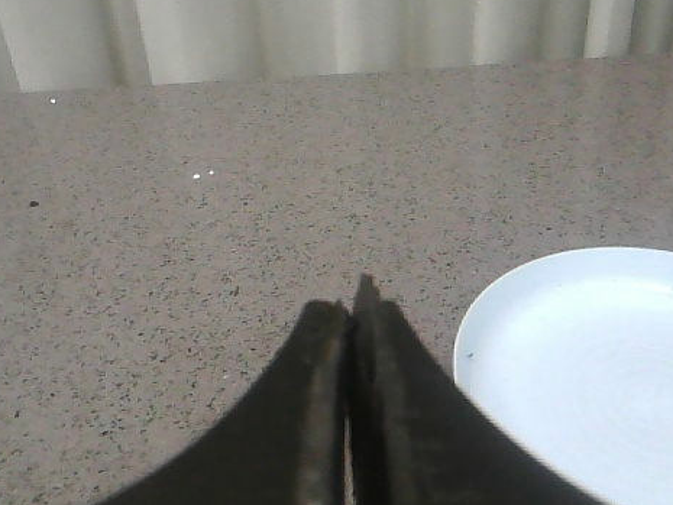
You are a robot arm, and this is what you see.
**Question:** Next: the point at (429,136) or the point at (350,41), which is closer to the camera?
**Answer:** Between the point at (429,136) and the point at (350,41), the lens is nearest to the point at (429,136).

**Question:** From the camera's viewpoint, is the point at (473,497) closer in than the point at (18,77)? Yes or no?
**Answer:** yes

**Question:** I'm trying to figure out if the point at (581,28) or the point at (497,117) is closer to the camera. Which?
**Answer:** When the point at (581,28) and the point at (497,117) are compared by distance to the camera, the closer is the point at (497,117).

